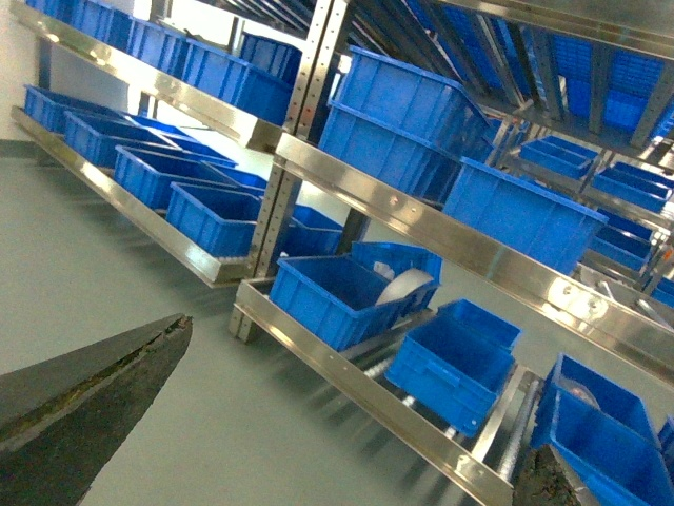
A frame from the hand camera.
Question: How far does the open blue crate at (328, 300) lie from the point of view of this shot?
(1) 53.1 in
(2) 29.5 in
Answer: 1

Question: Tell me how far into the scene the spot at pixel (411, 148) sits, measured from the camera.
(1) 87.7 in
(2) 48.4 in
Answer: 2

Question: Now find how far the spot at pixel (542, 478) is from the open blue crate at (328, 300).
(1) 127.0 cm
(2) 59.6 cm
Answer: 1

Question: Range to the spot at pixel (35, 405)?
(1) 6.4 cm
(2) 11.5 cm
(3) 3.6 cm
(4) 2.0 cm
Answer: 1

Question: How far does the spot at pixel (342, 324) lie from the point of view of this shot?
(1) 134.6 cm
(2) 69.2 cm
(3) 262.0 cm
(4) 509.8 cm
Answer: 1

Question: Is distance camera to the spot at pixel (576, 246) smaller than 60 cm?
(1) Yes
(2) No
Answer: 2

